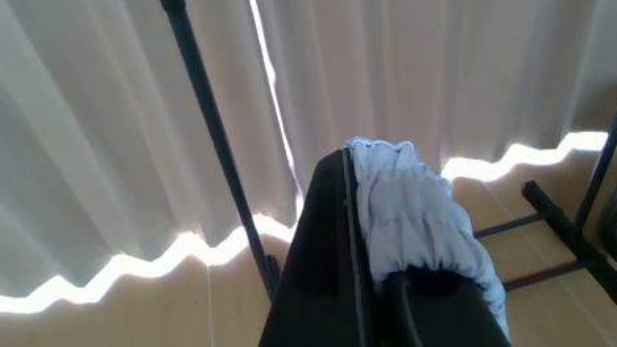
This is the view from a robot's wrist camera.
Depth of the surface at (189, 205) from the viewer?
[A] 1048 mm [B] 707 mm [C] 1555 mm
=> A
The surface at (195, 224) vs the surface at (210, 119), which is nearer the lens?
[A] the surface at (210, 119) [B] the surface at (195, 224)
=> A
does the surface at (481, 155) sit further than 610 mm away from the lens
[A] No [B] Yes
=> B
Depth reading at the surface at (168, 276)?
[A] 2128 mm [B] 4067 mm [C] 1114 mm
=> C
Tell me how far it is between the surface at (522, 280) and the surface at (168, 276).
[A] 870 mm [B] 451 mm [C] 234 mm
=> A
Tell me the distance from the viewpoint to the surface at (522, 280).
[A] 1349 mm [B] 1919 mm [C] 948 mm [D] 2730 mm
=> C
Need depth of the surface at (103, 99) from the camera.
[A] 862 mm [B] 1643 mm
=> A
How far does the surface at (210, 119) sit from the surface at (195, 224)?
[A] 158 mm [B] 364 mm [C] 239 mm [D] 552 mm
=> D
